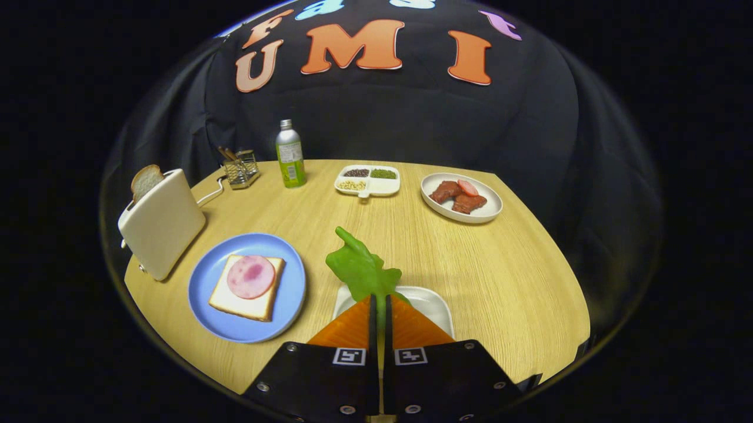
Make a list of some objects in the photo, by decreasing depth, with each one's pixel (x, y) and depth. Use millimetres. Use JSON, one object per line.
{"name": "white divided tray", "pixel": [374, 187], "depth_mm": 448}
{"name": "metal wire basket", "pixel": [240, 173], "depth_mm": 439}
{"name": "brown meat piece", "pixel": [446, 190], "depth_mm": 422}
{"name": "brown meat piece", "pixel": [464, 203], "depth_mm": 398}
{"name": "white round plate", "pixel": [486, 213], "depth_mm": 391}
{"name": "green bottle", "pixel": [288, 144], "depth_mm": 378}
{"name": "white divided tray", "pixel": [428, 302], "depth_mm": 218}
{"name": "pink ham slice", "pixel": [250, 277], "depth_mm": 199}
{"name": "bread slice", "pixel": [260, 308], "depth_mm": 168}

